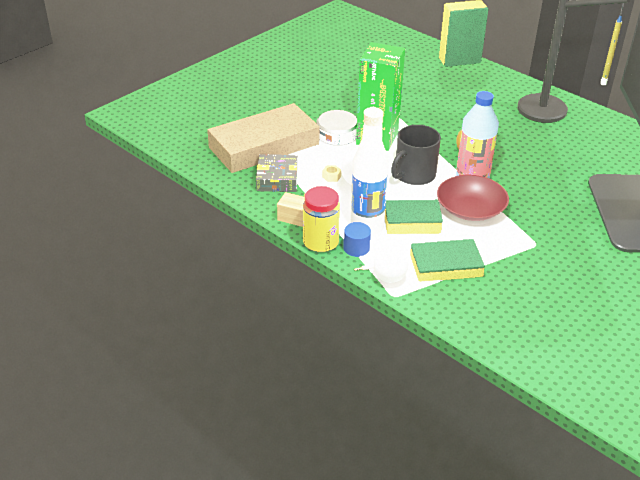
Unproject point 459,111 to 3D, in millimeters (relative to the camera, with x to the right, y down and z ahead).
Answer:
(294, -271, 1820)

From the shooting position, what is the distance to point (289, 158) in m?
1.630

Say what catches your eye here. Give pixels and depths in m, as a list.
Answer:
- box [263, 136]: 1.660 m

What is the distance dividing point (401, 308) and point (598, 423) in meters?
0.341

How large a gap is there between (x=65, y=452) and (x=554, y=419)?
134.0 cm

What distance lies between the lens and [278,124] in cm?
169.3

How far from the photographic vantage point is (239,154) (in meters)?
1.623

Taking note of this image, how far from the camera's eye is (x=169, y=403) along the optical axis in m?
2.243

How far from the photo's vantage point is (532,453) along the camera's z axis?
213.5cm

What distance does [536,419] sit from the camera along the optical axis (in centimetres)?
221.6

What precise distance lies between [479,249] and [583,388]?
32.4cm

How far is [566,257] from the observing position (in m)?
1.464

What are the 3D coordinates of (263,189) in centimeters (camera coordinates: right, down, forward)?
(-10.4, -9.3, 159.3)

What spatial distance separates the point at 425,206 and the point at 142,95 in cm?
70.7

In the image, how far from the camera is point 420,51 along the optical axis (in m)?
2.023

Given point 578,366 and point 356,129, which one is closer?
point 578,366

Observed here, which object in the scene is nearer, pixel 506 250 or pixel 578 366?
pixel 578 366

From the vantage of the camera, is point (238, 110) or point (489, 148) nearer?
point (489, 148)
